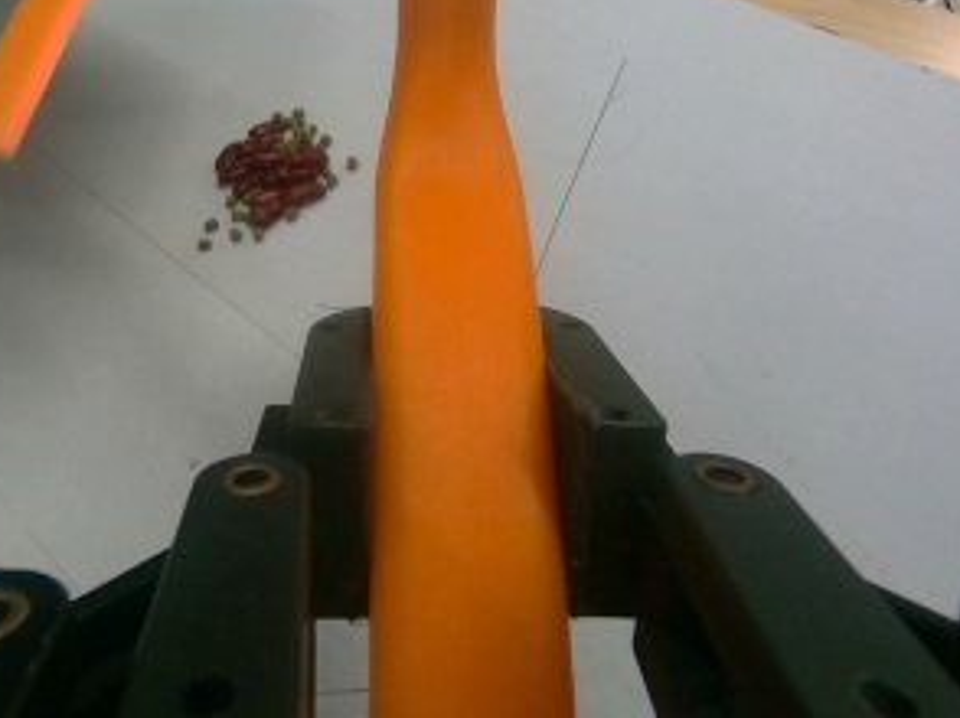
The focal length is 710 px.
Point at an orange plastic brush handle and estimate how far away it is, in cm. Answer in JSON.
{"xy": [471, 615], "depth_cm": 7.3}
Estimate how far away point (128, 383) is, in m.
0.228
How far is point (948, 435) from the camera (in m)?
0.216
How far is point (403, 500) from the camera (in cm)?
8.0
